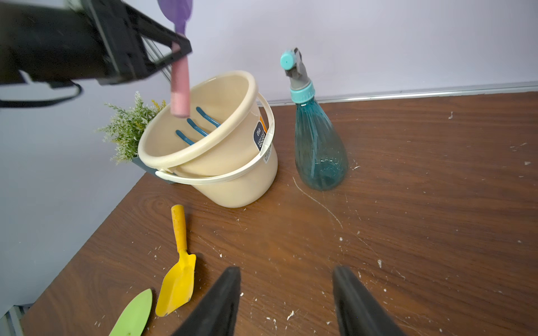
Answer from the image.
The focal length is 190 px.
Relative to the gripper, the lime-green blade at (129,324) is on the left.
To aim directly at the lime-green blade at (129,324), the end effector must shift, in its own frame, down.
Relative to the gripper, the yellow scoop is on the left.
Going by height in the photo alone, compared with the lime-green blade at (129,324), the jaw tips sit higher.
